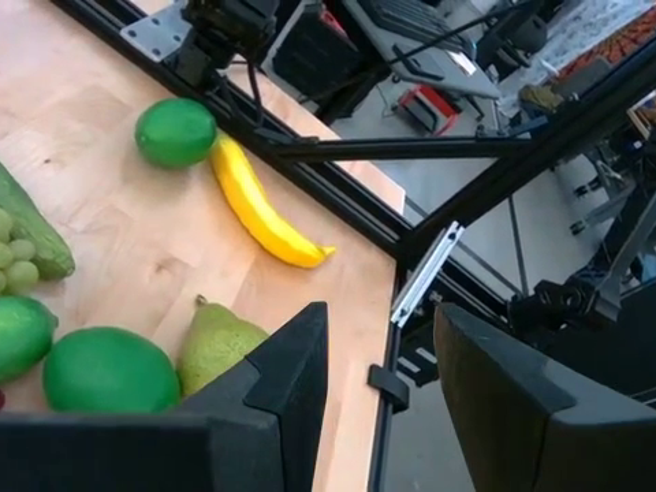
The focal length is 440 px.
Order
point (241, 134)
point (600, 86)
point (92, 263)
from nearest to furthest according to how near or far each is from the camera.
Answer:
point (92, 263) → point (600, 86) → point (241, 134)

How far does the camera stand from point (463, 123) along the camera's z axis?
368.6 centimetres

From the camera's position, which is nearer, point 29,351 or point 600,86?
point 29,351

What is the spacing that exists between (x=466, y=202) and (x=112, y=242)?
1.321 ft

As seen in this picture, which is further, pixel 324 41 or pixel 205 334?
pixel 324 41

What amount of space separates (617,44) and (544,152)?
4765 mm

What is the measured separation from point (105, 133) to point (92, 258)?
146 mm

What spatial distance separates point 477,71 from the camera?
50.74 inches

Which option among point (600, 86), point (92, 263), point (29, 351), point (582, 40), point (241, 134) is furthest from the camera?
point (582, 40)

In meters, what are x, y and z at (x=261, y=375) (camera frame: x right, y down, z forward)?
(-0.010, 0.020, 0.069)

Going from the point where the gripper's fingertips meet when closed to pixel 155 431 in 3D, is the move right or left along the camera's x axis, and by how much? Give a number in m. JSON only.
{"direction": "left", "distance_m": 0.026}

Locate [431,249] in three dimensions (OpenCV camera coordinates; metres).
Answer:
(0.135, 0.005, 0.575)

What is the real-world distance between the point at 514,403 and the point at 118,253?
371 mm

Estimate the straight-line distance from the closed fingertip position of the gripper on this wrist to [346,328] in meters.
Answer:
0.391

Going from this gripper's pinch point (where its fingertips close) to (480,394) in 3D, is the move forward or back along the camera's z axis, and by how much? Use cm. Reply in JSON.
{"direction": "back", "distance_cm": 3.2}

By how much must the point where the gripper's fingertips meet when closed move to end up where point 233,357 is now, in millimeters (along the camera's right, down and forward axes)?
(-79, 58, 201)

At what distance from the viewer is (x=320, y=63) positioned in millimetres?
2042

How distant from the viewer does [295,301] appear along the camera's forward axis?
1.536 feet

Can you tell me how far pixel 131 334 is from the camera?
0.293 meters

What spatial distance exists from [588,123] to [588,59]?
468.2 cm

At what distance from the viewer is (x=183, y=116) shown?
0.430m

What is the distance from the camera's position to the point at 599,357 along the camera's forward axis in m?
2.053

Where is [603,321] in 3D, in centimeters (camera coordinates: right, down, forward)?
(38.8, 10.7, 61.0)

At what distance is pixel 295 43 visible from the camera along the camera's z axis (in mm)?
2020

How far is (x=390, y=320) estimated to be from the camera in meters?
0.547

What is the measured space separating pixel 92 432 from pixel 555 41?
5400mm

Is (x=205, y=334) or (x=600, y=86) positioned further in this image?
(x=600, y=86)
